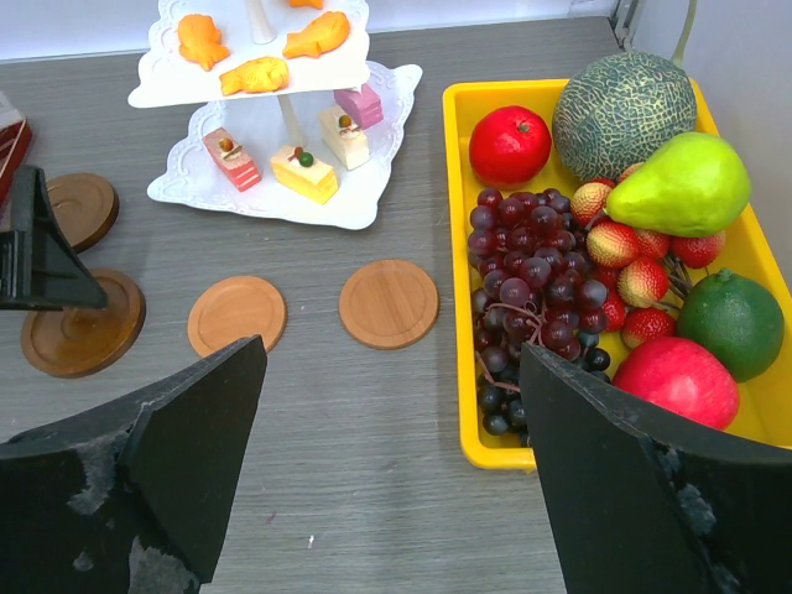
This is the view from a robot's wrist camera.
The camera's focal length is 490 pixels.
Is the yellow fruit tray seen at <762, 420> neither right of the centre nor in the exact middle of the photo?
no
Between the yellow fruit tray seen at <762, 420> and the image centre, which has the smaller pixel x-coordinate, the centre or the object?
the centre
